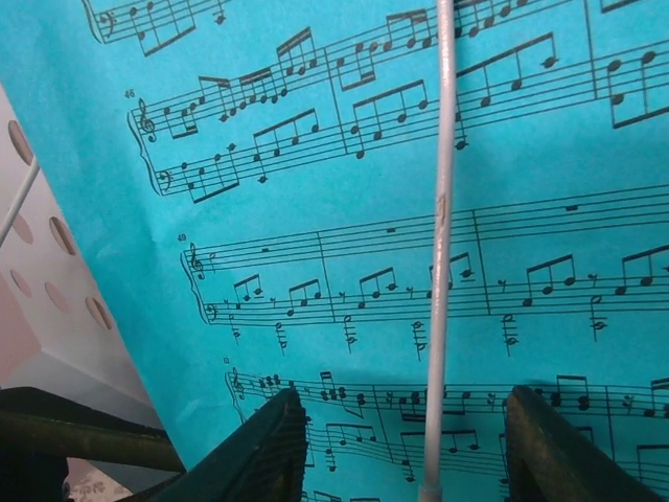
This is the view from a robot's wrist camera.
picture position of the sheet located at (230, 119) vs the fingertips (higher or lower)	higher
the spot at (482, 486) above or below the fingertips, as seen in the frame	below
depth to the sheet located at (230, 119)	9.9 cm
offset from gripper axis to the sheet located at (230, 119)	4.0 cm to the left / 5.6 cm up
